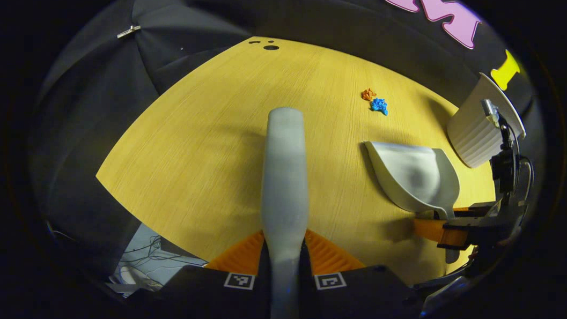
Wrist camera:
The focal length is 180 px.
(1) How far off is the spot at pixel 251,172 from whoever took this picture? Tell me briefly.
Solution: The camera is 239 mm from the spot at pixel 251,172.
(2) How far off is the yellow bench at 196,150 from whoever took this picture? Tell me briefly.
Solution: The camera is 248 mm from the yellow bench at 196,150.
(3) How far off is the dustpan at 413,177 from whoever took this picture? Tell me briefly.
Solution: The camera is 248 mm from the dustpan at 413,177.
